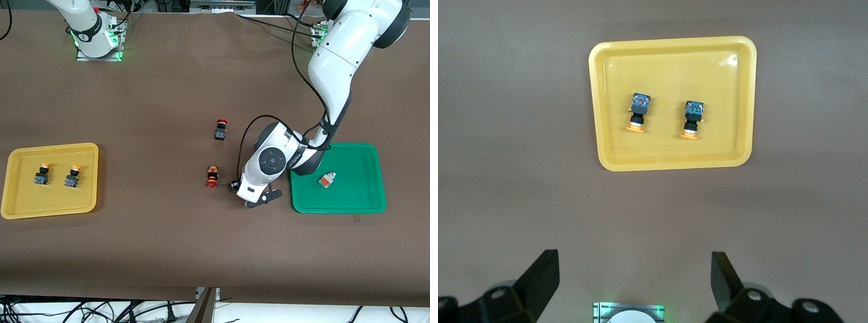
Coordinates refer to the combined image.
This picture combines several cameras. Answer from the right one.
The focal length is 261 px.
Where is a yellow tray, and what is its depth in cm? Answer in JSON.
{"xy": [673, 43], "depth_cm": 50.9}
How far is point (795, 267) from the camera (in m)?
0.667
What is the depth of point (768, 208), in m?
0.625
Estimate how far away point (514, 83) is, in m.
0.553
